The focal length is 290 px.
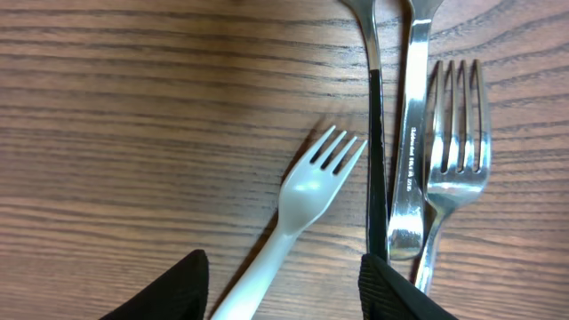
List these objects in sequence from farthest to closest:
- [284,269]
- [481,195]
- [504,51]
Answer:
1. [284,269]
2. [481,195]
3. [504,51]

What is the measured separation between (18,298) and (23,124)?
0.404 ft

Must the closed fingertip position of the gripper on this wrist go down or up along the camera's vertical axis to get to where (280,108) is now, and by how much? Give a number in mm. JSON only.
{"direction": "up", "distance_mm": 57}

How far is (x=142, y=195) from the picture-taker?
0.152m

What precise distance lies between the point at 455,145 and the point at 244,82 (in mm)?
99

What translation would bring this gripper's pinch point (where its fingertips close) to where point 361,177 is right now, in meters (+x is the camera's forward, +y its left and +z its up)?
(0.047, -0.038, 0.026)

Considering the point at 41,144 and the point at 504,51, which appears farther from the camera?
the point at 41,144

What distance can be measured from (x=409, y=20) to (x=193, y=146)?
0.109 m

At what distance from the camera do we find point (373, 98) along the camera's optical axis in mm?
126

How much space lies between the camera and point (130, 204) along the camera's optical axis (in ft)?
0.506

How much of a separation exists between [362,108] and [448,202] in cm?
5.7

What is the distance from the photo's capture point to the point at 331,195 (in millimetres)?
141

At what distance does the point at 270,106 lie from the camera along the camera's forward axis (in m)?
0.131

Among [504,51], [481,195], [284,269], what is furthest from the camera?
[284,269]

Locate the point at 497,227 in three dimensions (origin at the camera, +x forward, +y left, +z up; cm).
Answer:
(14.8, -11.0, -3.4)

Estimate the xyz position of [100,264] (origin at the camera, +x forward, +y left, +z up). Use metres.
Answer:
(0.171, 0.110, -0.062)

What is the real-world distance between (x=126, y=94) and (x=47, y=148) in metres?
0.054

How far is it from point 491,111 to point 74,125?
194 millimetres

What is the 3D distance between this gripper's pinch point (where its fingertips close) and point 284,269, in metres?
0.076

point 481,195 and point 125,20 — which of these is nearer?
point 125,20

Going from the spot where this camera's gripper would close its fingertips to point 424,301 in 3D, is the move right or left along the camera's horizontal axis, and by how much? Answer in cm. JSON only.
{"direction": "right", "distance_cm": 3.2}

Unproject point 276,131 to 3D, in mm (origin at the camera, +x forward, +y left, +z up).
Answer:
(135, 4, 14)

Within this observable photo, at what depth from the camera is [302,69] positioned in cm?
12.4

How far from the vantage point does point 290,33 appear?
4.68 inches

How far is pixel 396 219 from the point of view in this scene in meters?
0.142

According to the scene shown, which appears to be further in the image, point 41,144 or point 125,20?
point 41,144

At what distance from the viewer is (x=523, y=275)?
159mm
